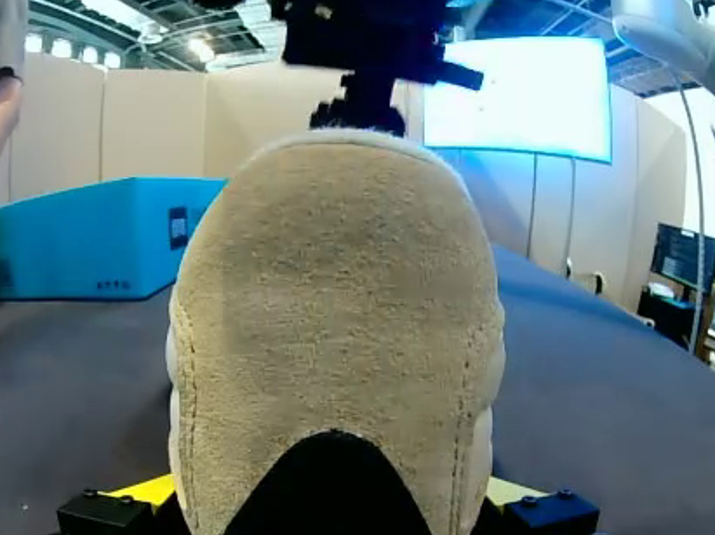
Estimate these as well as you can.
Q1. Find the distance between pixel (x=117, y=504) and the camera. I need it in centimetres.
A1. around 6.0 cm

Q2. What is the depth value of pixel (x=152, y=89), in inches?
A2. around 84.4 in

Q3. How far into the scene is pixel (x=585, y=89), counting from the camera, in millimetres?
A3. around 1365 mm

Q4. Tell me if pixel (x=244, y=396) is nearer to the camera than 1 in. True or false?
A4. false

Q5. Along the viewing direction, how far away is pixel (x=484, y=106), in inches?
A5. around 68.9 in

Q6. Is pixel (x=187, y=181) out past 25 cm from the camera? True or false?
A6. true

